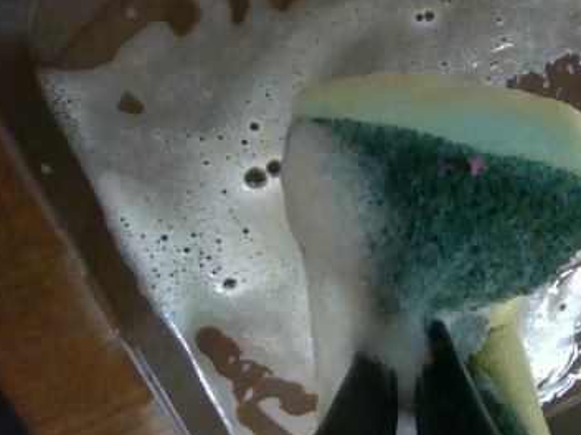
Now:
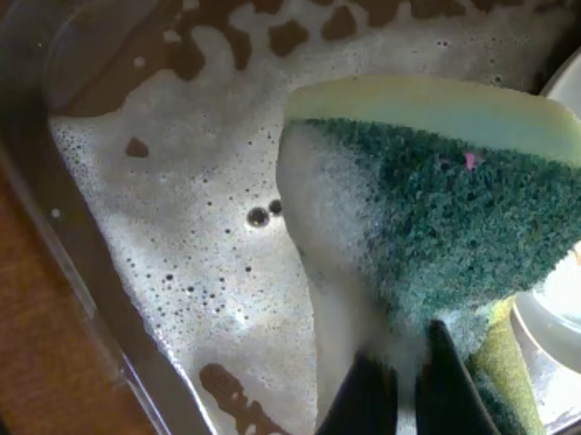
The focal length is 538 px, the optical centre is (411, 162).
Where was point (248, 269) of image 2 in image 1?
[245, 231]
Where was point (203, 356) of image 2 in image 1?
[200, 319]
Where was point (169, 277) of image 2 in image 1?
[164, 238]
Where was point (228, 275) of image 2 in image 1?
[225, 237]
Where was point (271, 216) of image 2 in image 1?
[268, 177]
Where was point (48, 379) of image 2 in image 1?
[42, 340]
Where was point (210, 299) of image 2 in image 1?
[206, 260]
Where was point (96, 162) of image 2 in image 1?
[88, 117]
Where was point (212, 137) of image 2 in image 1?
[207, 94]
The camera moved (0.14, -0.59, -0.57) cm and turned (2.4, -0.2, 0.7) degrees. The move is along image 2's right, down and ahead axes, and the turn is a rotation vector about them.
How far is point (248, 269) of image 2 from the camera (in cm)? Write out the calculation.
In image 1: (245, 231)
Lens distortion: small
With the camera's turn undone = (245, 231) rotated by (-2.4, 0.2, -0.7) degrees = (247, 256)
Shift in y = 256 − 269 = -13 px
Pixels from centre = 256 − 162 = 94 px
Depth = (focal length × move down − pixels from centre × move ahead) ÷ shift = (538 × (-0.59) − 94 × (-0.57)) ÷ (-13) = (-317.42 − (-53.58)) ÷ (-13) = -263.84 ÷ (-13) = 20.3 cm
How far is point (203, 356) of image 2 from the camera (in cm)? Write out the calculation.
In image 1: (200, 319)
Lens distortion: small
With the camera's turn undone = (200, 319) rotated by (-2.4, 0.2, -0.7) degrees = (201, 346)
Shift in y = 346 − 356 = -10 px
Pixels from centre = 346 − 162 = 184 px
Depth = (focal length × move down − pixels from centre × move ahead) ÷ shift = (538 × (-0.59) − 184 × (-0.57)) ÷ (-10) = (-317.42 − (-104.88)) ÷ (-10) = -212.54 ÷ (-10) = 21.3 cm
